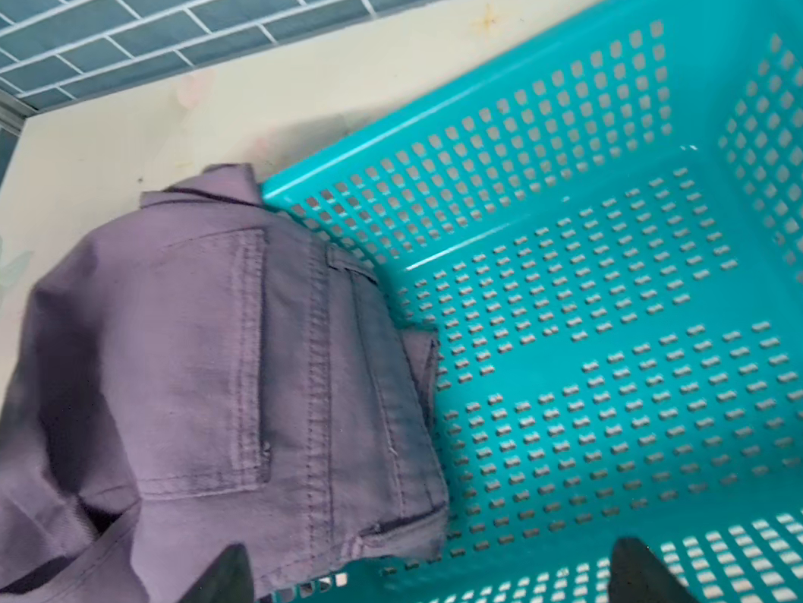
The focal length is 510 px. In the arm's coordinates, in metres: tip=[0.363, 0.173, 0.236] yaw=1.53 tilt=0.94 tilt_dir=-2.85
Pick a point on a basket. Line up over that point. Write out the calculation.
Basket: at (779, 361)
Spot straight below the gripper: (580, 523)
Offset right in the picture ≈ 0.107 m
Offset up in the picture ≈ 0.072 m
Picture right, in the arm's axes = (cos(yaw), sin(yaw)) = (cos(1.53), sin(1.53)) = (0.041, 0.999)
Picture up, in the arm's axes = (-sin(yaw), cos(yaw)) = (-0.999, 0.041)
Move = offset right * picture right + offset up * picture up = 0.107 * (0.041, 0.999) + 0.072 * (-0.999, 0.041) = (-0.068, 0.110) m
Goal = tip + move = (0.363, 0.173) + (-0.068, 0.110) = (0.295, 0.283) m
Distance to move = sqrt((-0.068)^2 + 0.110^2) = 0.129 m
Lined up to begin with (within 0.02 m)? 0.129 >= 0.02, so no
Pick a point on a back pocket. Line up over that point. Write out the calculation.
Back pocket: at (181, 307)
Spot straight below the gripper: (580, 523)
Offset right in the picture ≈ -0.173 m
Offset up in the picture ≈ 0.093 m
Picture right, in the arm's axes = (cos(yaw), sin(yaw)) = (cos(1.53), sin(1.53)) = (0.041, 0.999)
Picture up, in the arm's axes = (-sin(yaw), cos(yaw)) = (-0.999, 0.041)
Move = offset right * picture right + offset up * picture up = -0.173 * (0.041, 0.999) + 0.093 * (-0.999, 0.041) = (-0.100, -0.169) m
Goal = tip + move = (0.363, 0.173) + (-0.100, -0.169) = (0.263, 0.004) m
Distance to move = sqrt((-0.100)^2 + (-0.169)^2) = 0.196 m
Lined up to begin with (within 0.02 m)? 0.196 >= 0.02, so no
